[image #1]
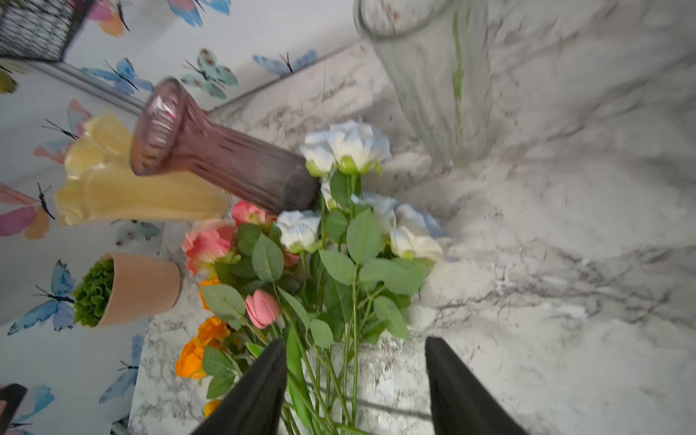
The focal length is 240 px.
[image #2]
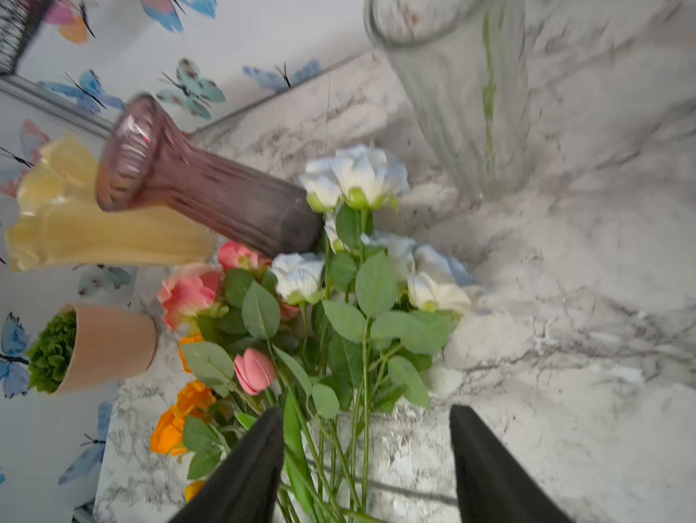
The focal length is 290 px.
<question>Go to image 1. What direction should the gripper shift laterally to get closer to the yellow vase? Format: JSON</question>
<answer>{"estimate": "left"}</answer>
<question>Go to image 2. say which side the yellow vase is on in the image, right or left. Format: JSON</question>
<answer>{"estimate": "left"}</answer>
